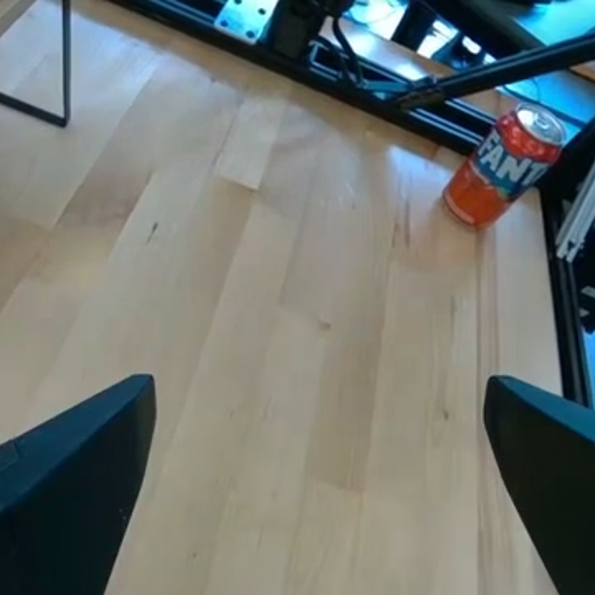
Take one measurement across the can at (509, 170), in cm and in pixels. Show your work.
True span: about 6.0 cm
Edges: (481, 143), (526, 187)
Span in pixels = sqrt((526 - 481)^2 + (187 - 143)^2) = 63 px
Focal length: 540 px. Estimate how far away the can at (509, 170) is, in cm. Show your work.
Depth = focal length * true span / span in pixels = 540 * 6.0 / 63 = 51.4 cm
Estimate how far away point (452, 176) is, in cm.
61.4
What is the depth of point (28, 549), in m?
0.064
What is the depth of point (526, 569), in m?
0.392
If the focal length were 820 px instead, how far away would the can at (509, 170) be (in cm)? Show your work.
Depth = focal length * true span / span in pixels = 820 * 6.0 / 63 = 78.1 cm
